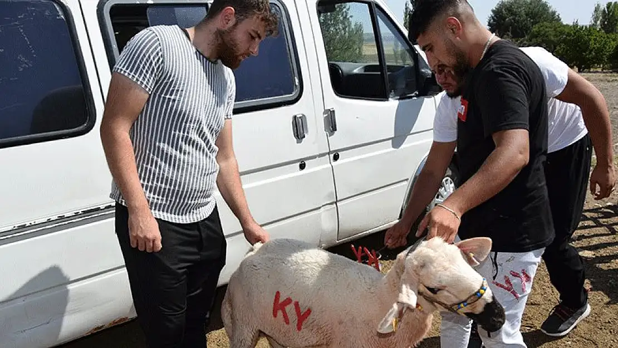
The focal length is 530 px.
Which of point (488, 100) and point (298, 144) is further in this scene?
point (298, 144)

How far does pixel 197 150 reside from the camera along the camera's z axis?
2199mm

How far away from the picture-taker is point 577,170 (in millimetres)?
3158

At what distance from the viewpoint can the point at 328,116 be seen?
155 inches

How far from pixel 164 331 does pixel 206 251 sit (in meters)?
0.39

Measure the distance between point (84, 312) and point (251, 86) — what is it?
1.72 m

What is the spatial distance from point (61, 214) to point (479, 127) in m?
2.11

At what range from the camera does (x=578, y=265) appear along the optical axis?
347 cm

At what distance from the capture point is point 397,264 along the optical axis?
7.55 feet

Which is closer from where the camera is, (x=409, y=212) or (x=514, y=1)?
(x=409, y=212)

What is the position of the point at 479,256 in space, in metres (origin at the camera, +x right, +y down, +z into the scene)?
(0.71, 0.35, 2.21)

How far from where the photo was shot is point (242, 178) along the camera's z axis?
3.48 meters

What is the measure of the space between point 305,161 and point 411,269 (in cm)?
181

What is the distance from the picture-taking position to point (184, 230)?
2.27 meters

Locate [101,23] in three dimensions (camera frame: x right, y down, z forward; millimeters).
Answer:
(-1131, -820, 2893)

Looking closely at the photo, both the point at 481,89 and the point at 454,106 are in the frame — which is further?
the point at 454,106

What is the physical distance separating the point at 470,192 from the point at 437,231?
195 millimetres

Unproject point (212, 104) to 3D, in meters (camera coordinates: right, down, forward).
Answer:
(-0.40, -0.29, 2.23)

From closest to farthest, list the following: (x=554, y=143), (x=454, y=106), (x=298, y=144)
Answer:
(x=454, y=106)
(x=554, y=143)
(x=298, y=144)

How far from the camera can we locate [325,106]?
3936 mm

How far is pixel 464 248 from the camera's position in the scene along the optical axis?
86.3 inches

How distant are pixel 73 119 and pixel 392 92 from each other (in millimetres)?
2626

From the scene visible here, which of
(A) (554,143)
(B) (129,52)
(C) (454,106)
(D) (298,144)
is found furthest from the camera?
(D) (298,144)
